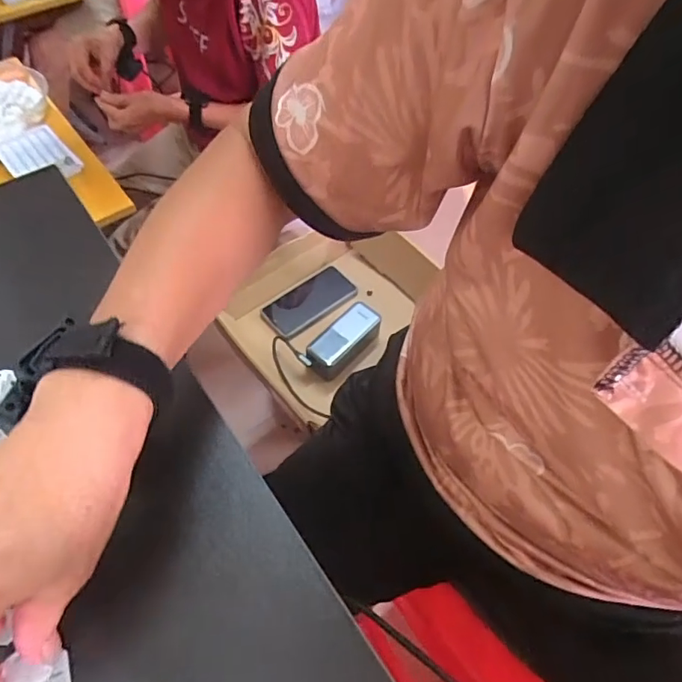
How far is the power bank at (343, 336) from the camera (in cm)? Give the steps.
Endpoints: (313, 370), (376, 312)
True span ≈ 14.1 cm
Span in the image = √((376 − 313)² + (370 − 312)²) = 86 px
Focal length ≈ 510 px
Depth = focal length × true span / span in the image = 510 × 14.1 / 86 = 83.6 cm
